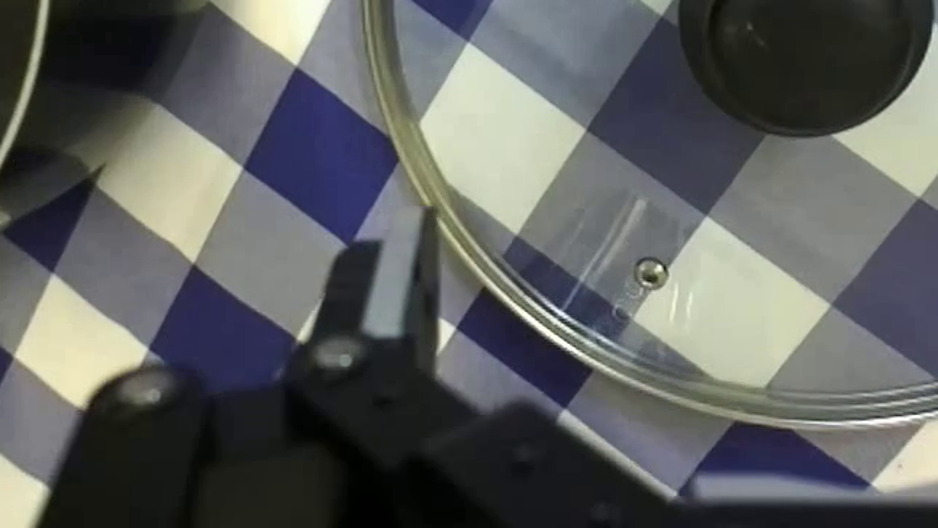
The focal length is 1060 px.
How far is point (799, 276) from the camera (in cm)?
31.4
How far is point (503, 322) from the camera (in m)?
0.341
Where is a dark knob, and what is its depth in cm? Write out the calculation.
Pixel: (806, 16)
Edges: (677, 18), (934, 18)
Apparent size = 934 - 677 = 257 px
Real size ≈ 6.0 cm
Distance = focal length * real size / apparent size = 1060 * 6.0 / 257 = 24.7 cm
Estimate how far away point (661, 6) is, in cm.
30.3
